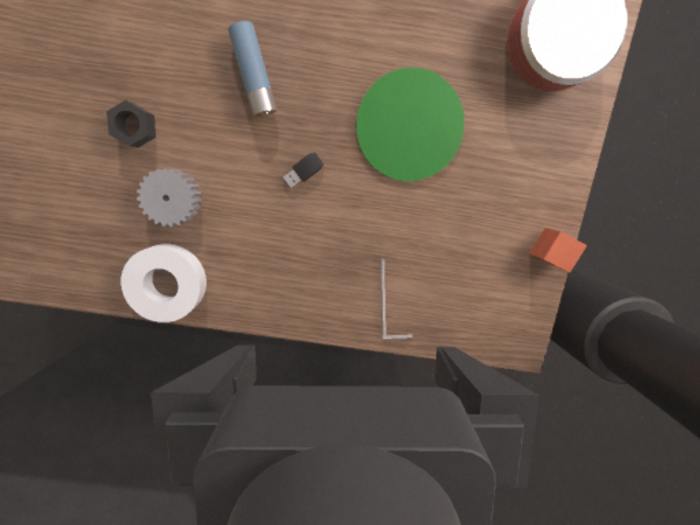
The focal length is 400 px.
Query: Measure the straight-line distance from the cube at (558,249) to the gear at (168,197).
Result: About 353 millimetres
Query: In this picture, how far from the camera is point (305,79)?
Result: About 350 millimetres
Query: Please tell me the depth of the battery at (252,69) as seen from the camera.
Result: About 328 millimetres
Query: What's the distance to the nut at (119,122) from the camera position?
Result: About 345 millimetres
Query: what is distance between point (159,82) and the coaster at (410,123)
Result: About 221 millimetres
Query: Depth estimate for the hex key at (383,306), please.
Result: About 391 millimetres
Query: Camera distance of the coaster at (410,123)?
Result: About 356 millimetres
